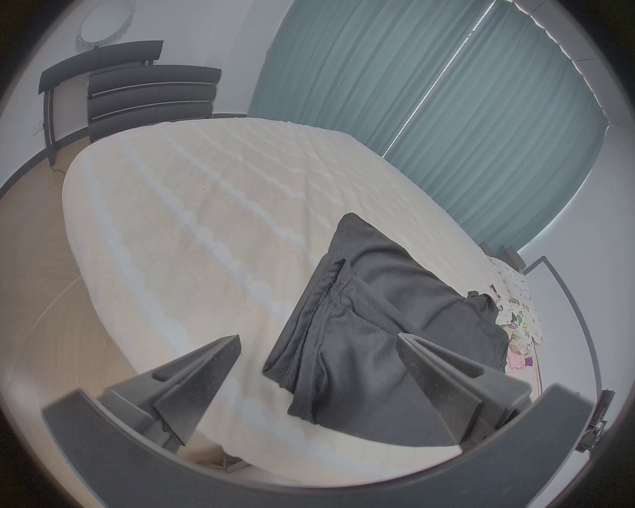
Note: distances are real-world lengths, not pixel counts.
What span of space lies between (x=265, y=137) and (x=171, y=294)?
442mm

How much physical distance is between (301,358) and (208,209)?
0.183m

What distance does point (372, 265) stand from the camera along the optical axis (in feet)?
0.740

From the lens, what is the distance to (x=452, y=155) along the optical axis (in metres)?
1.085

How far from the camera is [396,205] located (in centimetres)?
48.5

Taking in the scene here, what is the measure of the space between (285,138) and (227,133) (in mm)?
178

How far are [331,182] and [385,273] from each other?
23.8 centimetres

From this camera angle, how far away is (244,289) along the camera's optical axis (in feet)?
0.473

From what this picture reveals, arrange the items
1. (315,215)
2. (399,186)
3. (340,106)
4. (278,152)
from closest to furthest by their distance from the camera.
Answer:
(315,215), (278,152), (399,186), (340,106)

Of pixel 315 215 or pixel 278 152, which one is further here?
pixel 278 152

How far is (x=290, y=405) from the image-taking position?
0.329 feet

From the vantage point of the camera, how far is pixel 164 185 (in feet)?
0.535

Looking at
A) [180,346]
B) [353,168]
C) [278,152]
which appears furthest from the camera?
[353,168]

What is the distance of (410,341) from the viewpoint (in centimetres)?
7.7

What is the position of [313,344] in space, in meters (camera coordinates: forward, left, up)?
(0.135, 0.002, -0.076)

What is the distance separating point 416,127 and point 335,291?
166.1 centimetres

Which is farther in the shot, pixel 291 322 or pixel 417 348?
pixel 291 322

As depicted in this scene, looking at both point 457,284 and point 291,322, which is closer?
point 291,322

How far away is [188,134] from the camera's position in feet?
0.822

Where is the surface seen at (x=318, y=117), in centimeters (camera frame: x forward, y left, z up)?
(143.9, -2.6, 137.1)

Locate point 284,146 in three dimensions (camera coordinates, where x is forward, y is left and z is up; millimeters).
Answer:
(394, 82, 277)

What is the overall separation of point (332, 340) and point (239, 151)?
35.4cm

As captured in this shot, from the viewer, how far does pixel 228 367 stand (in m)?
0.078
